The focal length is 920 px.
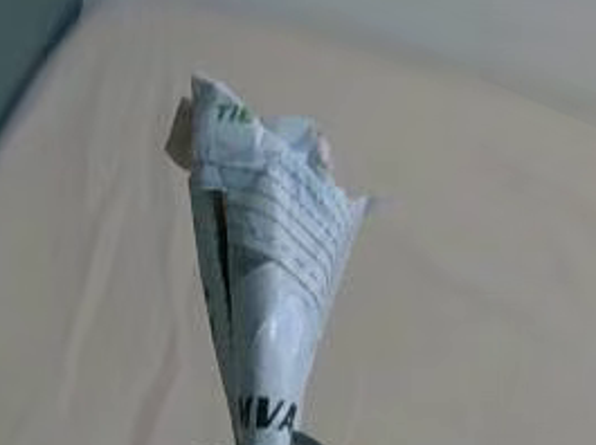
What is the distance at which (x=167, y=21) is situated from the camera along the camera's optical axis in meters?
0.849

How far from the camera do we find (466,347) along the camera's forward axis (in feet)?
1.801

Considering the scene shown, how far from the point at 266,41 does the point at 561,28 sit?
0.264m

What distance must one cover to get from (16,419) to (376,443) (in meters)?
0.176

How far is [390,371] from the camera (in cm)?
50.3

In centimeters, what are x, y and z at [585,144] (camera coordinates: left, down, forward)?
(-25.8, -6.7, 87.5)

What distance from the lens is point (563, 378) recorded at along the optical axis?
55.4 cm

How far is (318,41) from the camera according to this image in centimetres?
87.3

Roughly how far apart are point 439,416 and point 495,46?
478mm

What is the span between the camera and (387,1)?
864 mm

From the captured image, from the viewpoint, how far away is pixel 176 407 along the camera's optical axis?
0.420 metres

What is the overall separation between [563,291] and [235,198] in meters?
0.591

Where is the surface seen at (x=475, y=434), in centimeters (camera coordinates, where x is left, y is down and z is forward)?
(-9.2, 11.2, 48.3)

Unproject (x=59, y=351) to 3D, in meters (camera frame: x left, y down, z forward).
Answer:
(0.114, 0.062, 0.428)

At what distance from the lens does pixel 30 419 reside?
38.4 centimetres

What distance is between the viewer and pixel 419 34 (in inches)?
34.23

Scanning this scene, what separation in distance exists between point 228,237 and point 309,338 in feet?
0.055

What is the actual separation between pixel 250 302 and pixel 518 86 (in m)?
0.812
